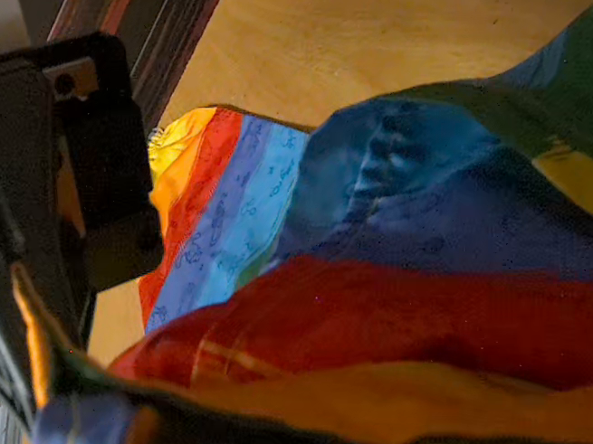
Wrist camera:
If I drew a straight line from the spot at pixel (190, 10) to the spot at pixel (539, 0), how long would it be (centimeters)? 52.3 centimeters
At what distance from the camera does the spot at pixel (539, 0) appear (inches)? 11.4 inches
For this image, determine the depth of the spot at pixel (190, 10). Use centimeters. 73.9 centimeters
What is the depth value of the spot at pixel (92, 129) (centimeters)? 16.2 centimeters
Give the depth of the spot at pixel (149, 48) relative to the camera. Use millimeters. 742 millimeters
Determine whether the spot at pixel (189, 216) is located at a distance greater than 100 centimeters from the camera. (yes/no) no
